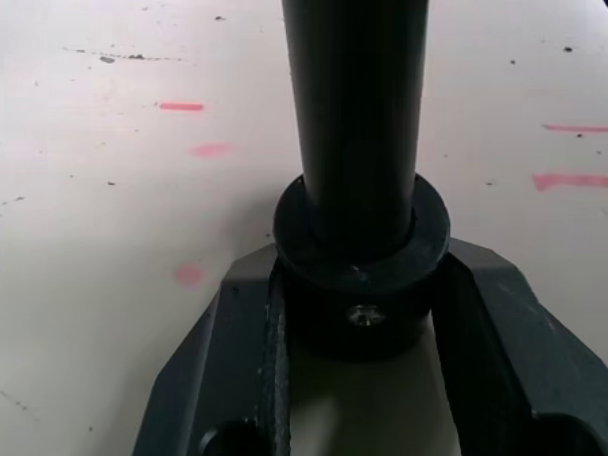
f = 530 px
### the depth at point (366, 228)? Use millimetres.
Around 76 mm

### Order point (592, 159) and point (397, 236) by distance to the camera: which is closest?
Point (397, 236)

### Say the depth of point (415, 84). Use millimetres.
Around 64 mm

